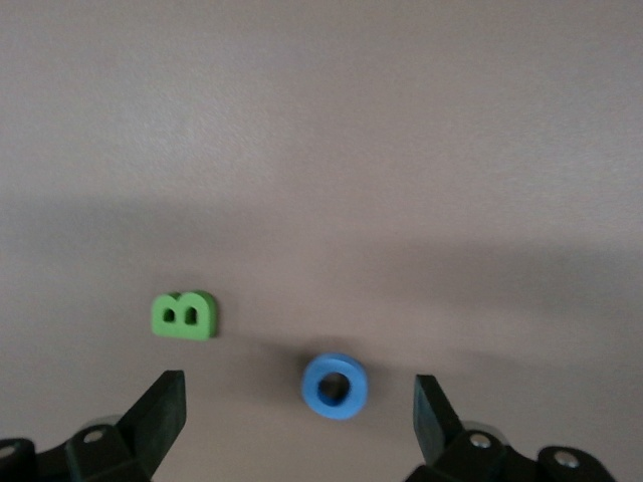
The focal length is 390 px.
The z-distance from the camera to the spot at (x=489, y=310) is 19.2 cm.
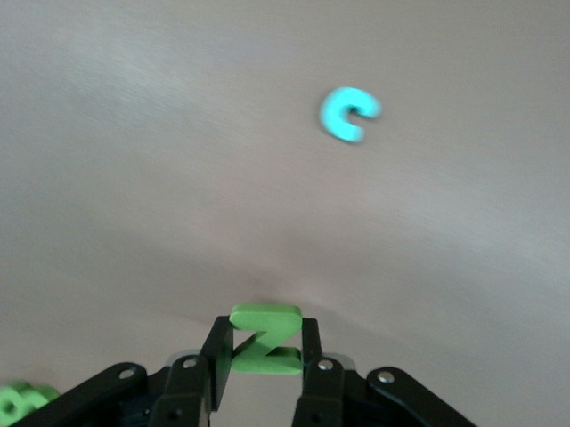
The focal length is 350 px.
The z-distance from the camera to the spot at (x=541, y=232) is 18.4 cm.
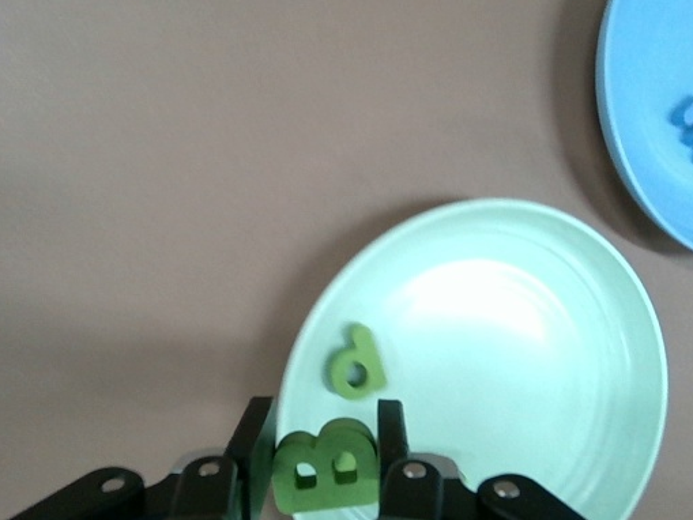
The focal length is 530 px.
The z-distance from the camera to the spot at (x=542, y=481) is 28.2 cm.
